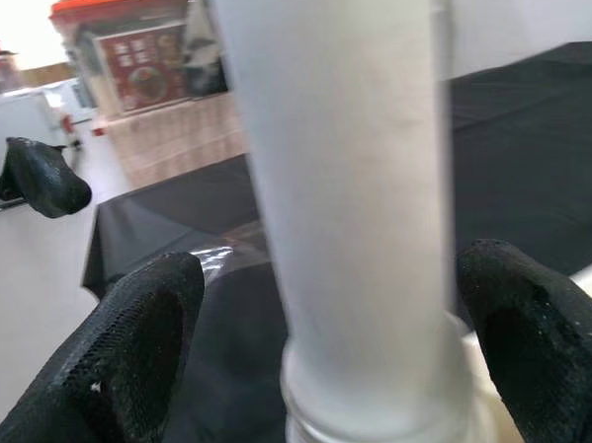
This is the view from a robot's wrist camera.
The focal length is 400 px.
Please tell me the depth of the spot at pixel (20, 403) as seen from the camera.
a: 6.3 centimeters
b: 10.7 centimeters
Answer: a: 6.3 centimeters
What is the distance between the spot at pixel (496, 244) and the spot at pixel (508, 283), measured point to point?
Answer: 1.3 centimeters
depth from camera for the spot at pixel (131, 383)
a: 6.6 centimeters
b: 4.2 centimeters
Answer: a: 6.6 centimeters
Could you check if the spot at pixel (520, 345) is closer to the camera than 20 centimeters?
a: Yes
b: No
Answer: a: Yes
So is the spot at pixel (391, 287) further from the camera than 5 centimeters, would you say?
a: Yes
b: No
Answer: a: Yes
